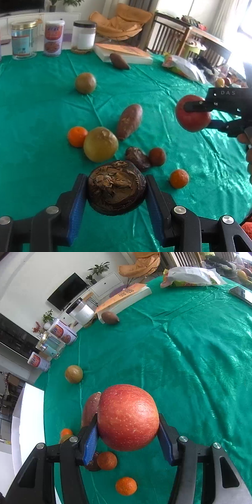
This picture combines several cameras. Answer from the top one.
- Let me check the distance from the green tablecloth located at (31,109) to the dark wrinkled fruit located at (116,191).
- The real-world distance between the green tablecloth located at (31,109) and the dark wrinkled fruit located at (116,191) is approximately 27.3 cm.
- Not the length, the width: how wide is the dark wrinkled fruit located at (116,191)?
- The real width of the dark wrinkled fruit located at (116,191) is roughly 3.9 cm.
- i need the depth for the green tablecloth located at (31,109)
- Seen from the camera, the green tablecloth located at (31,109) lies at a depth of 29.9 cm.
- What is the distance between the camera and the dark wrinkled fruit located at (116,191)?
- The dark wrinkled fruit located at (116,191) is at a depth of 10.4 cm.
